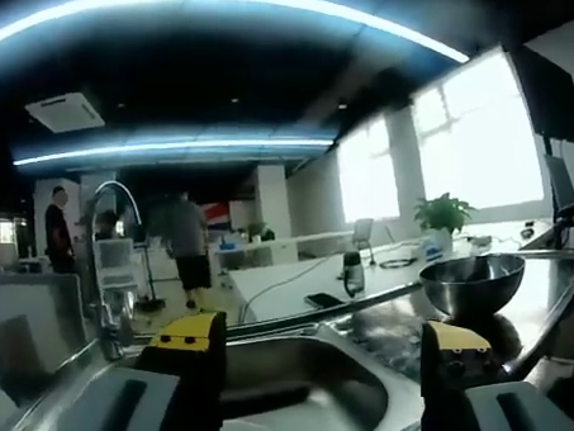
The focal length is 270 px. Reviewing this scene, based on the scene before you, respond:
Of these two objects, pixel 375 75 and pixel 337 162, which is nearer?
pixel 375 75

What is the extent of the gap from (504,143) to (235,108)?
3090 millimetres

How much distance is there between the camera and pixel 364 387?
0.323 m

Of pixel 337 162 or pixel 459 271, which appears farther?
pixel 337 162

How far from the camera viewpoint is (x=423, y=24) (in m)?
1.757

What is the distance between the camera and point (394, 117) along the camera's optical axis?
323.5 cm

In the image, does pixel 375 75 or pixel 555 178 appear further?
pixel 375 75

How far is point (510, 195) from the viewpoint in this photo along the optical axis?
1898mm

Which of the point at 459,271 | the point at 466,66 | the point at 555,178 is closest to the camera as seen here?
the point at 459,271

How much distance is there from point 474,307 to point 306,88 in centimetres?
308.7

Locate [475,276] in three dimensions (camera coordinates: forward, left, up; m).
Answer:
(0.439, -0.380, -0.130)

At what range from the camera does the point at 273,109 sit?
331.9 centimetres

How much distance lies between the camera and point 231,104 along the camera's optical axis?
307.7 centimetres

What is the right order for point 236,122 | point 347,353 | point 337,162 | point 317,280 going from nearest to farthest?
1. point 347,353
2. point 317,280
3. point 236,122
4. point 337,162

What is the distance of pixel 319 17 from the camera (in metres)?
1.853

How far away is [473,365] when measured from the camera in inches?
2.42

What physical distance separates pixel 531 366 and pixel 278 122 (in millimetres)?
3798

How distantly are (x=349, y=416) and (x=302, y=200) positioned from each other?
188.89 inches

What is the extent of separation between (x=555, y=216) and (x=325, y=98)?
9.842ft

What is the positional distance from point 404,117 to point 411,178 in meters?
0.811

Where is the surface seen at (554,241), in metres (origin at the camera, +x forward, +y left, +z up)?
(0.589, -0.934, -0.100)

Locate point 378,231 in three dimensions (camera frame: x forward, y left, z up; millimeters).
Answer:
(3785, -1335, -236)

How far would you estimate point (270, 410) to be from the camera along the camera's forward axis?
41.9 cm
